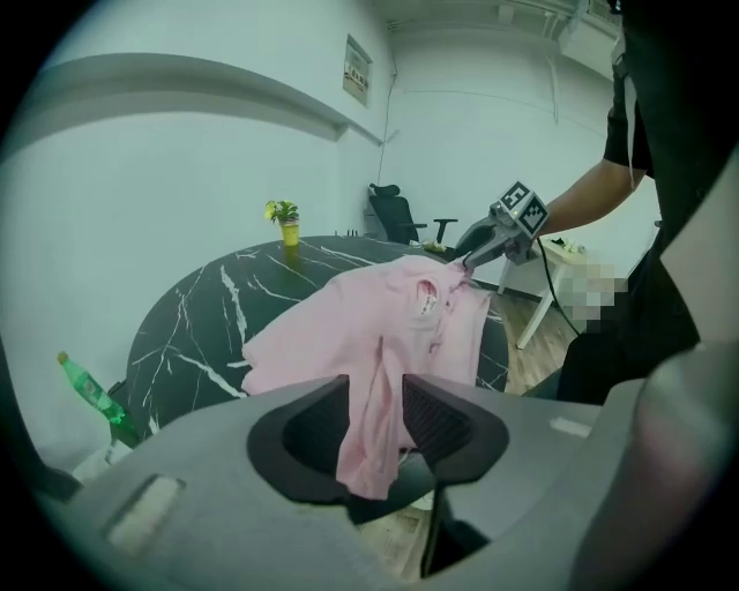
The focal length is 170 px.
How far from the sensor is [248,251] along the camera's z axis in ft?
1.758

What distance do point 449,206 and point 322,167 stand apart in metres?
1.301

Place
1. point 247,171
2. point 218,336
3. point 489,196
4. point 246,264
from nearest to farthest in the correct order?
point 218,336 < point 246,264 < point 247,171 < point 489,196

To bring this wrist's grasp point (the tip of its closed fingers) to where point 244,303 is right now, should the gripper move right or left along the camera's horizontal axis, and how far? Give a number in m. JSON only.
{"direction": "left", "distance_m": 0.246}

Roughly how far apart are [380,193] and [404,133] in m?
0.742

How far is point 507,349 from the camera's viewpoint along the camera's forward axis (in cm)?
22.0

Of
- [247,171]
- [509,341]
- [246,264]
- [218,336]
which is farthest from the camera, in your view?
[509,341]

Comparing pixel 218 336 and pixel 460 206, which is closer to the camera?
pixel 218 336

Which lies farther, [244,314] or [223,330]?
[244,314]

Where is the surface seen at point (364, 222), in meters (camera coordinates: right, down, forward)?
(-0.086, -0.710, 1.727)

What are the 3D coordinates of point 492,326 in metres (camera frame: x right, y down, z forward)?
(0.208, 0.061, 0.265)

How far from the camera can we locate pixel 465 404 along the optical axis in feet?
0.230

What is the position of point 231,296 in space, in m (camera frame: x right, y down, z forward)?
(-0.285, 0.011, 0.296)

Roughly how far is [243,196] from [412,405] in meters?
1.037

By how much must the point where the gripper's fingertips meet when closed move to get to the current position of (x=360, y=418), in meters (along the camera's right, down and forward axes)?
(-0.018, 0.057, 0.020)

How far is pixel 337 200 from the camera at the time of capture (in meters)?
1.379

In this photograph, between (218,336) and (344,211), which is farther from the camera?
(344,211)

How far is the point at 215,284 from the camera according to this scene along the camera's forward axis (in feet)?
1.079

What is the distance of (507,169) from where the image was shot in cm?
126.4

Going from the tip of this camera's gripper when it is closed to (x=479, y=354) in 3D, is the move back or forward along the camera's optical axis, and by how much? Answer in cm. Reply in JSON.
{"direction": "forward", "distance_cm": 10.2}

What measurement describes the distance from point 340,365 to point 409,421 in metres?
0.091

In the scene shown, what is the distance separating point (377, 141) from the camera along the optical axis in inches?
56.86

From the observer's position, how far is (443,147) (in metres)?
1.384

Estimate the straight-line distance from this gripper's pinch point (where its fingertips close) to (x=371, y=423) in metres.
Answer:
0.063

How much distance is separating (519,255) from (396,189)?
1688mm

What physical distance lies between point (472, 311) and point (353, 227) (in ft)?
5.091

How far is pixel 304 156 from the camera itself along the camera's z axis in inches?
36.65
